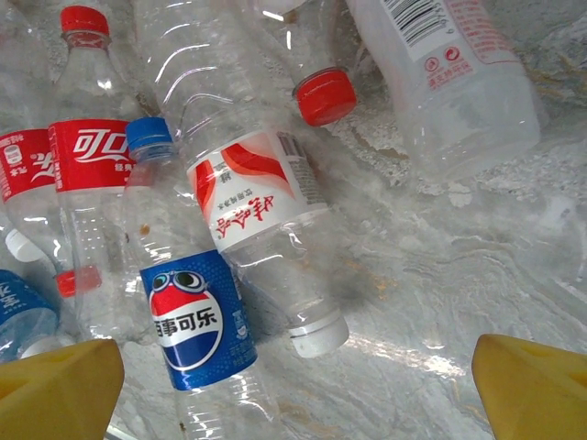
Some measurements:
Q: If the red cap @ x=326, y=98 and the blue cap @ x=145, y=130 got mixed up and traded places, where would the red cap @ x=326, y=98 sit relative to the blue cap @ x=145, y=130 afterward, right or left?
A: Left.
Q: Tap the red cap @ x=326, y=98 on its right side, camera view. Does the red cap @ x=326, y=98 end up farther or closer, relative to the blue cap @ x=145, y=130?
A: Closer.
